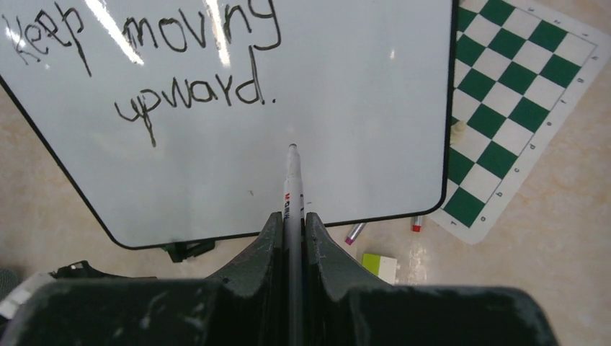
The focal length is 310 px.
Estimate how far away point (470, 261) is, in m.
0.369
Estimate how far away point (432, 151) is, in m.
0.317
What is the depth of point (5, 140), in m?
0.509
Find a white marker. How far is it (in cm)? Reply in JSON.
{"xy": [293, 185], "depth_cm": 15.7}
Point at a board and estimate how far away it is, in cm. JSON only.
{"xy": [533, 55], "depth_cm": 41.0}
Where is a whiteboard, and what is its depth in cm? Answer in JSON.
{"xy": [317, 73], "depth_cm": 27.8}
